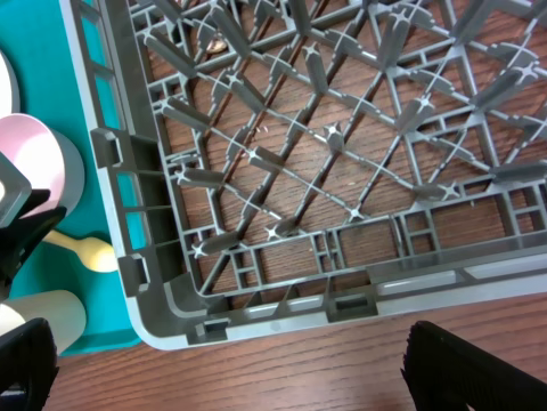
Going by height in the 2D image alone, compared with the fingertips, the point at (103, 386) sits lower.
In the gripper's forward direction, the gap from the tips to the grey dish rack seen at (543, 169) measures 120mm.
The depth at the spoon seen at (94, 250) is 380mm.
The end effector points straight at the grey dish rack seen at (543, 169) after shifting 171mm right and 5mm up.
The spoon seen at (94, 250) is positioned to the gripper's left.
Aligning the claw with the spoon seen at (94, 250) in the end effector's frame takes 141mm left and 130mm down.
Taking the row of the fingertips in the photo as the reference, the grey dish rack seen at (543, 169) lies above it.
